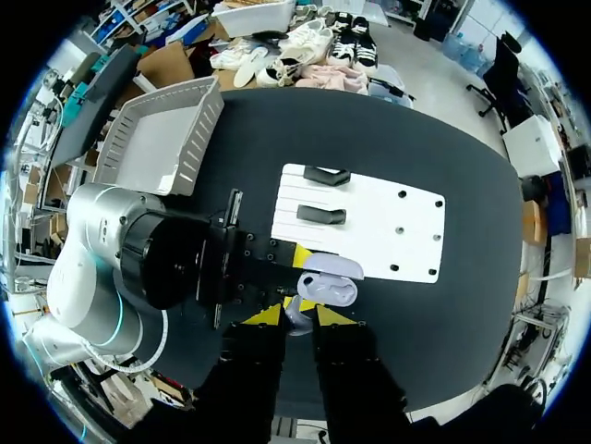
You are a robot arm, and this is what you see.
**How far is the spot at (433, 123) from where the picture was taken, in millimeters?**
303 millimeters

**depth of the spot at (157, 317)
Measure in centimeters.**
31.1 centimeters

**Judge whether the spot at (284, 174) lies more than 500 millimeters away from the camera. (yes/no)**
no

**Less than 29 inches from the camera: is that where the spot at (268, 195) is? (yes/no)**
yes

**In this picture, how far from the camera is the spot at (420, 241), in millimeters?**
284 millimeters

